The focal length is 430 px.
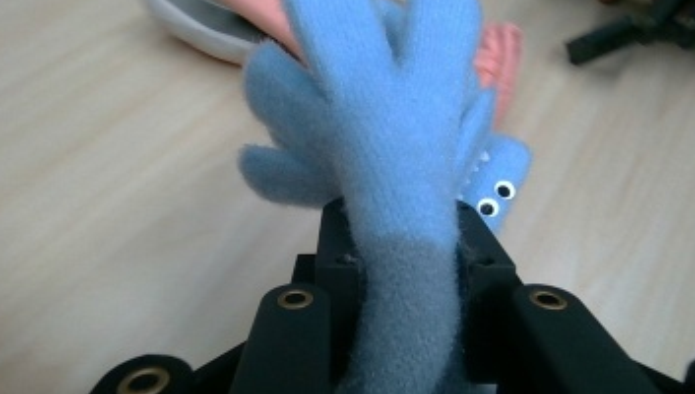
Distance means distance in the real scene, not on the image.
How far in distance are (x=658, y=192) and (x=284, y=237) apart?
233mm

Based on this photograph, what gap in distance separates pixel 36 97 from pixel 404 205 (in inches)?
9.30

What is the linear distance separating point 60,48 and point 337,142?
9.35 inches

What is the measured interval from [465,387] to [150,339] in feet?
0.50

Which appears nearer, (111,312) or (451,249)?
(451,249)

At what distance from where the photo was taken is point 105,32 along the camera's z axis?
25.7 centimetres

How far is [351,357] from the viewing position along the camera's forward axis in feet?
0.27

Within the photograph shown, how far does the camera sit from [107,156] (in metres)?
0.22

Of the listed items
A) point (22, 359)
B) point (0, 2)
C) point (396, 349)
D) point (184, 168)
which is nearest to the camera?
point (396, 349)

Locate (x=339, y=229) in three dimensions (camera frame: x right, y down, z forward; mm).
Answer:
(-2, 7, 92)

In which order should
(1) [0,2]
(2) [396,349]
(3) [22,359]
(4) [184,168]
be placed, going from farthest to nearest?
(1) [0,2], (4) [184,168], (3) [22,359], (2) [396,349]

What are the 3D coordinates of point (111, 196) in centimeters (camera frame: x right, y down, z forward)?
(-11.6, 0.0, 21.1)

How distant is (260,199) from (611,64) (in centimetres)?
27.4

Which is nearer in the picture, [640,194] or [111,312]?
[111,312]

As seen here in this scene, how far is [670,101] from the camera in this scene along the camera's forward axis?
0.30 m

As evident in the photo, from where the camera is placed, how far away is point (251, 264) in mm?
206

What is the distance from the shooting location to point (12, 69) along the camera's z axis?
23.7 centimetres

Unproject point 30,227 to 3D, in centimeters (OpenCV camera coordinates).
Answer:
(-14.6, 1.4, 20.0)

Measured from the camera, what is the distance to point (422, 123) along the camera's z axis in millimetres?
88

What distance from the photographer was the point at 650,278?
234 millimetres

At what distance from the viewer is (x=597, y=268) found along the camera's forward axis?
0.760 ft

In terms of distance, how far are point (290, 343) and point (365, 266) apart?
0.03 metres

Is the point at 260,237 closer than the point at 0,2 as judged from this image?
Yes
